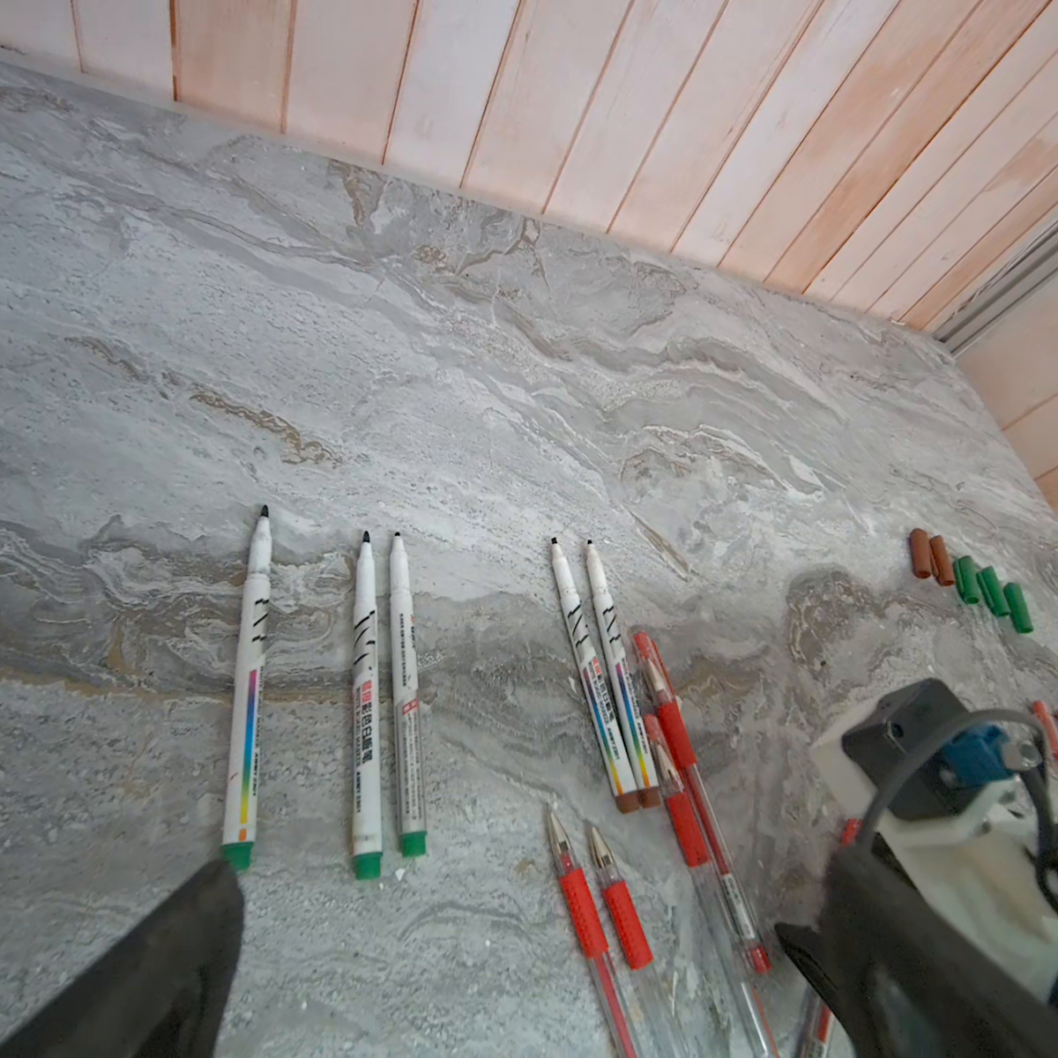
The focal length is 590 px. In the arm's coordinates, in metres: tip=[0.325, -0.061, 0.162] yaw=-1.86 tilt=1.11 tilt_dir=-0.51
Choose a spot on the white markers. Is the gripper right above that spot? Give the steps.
White markers: at (367, 706)
Where the gripper would land: (364, 929)
Offset right in the image ≈ -0.012 m
Offset up in the image ≈ 0.069 m
Image right, in the arm's axes = (cos(yaw), sin(yaw)) = (cos(-1.86), sin(-1.86)) = (-0.285, -0.958)
Image up, in the arm's axes = (-sin(yaw), cos(yaw)) = (0.958, -0.285)
Move = offset right × image right + offset up × image up = -0.012 × (-0.285, -0.958) + 0.069 × (0.958, -0.285) = (0.070, -0.008) m
Goal = tip + move = (0.325, -0.061) + (0.070, -0.008) = (0.395, -0.069) m
Length of the move = √(0.070² + (-0.008)²) = 0.070 m
Lined up (within 0.02 m)? 0.070 ≥ 0.02, so no
